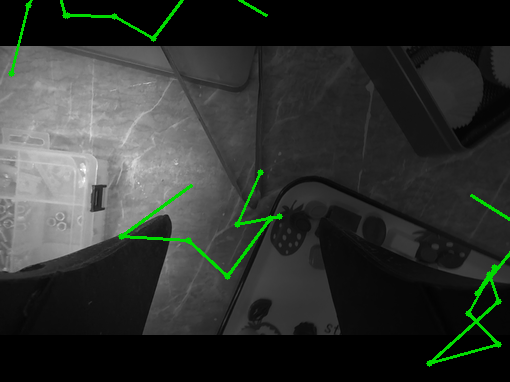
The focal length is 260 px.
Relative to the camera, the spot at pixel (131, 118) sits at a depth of 287 millimetres.
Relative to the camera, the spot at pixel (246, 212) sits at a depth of 303 millimetres.
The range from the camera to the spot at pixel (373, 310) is 82 millimetres.
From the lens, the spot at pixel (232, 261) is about 305 millimetres away.
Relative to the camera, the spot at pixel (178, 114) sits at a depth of 291 millimetres.
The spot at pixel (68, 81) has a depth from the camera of 280 millimetres.
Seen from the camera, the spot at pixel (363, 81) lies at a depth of 306 millimetres.
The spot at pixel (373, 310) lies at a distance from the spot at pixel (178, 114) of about 273 millimetres.
